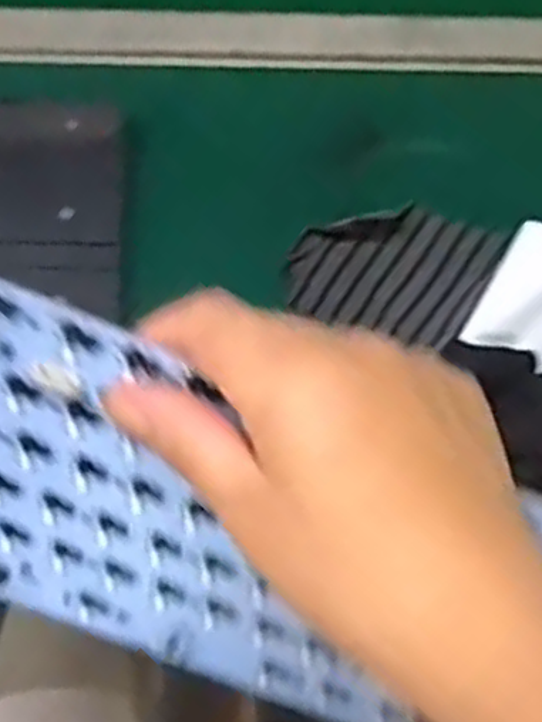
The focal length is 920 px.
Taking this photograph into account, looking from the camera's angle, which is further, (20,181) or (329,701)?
(20,181)

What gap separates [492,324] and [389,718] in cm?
19.0

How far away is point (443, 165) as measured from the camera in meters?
0.535

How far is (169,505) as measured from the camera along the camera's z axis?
28.9 centimetres

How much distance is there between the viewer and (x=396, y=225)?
1.677 feet

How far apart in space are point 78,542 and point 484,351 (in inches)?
8.80

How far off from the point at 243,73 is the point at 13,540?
13.47 inches

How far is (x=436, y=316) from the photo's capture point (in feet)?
1.597

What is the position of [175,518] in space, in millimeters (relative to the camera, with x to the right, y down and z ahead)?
(-31, 51, 293)

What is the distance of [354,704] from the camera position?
338 millimetres

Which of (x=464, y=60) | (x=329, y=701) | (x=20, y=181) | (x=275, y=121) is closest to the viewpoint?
(x=329, y=701)

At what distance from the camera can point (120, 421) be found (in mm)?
261

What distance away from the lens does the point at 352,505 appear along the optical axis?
0.216 metres

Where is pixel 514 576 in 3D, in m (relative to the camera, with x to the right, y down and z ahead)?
(0.055, 0.050, 0.217)

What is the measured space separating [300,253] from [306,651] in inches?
9.26

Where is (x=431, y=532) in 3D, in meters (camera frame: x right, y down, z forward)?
(0.036, 0.040, 0.215)

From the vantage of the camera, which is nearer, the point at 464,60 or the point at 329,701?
the point at 329,701

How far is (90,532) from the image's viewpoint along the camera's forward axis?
29.5 centimetres

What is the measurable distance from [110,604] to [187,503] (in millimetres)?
54

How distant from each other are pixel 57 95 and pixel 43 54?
0.040 metres

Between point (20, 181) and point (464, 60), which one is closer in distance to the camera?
point (20, 181)

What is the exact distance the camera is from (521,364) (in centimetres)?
43.2

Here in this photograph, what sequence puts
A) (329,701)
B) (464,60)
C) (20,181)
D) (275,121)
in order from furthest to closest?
1. (464,60)
2. (275,121)
3. (20,181)
4. (329,701)
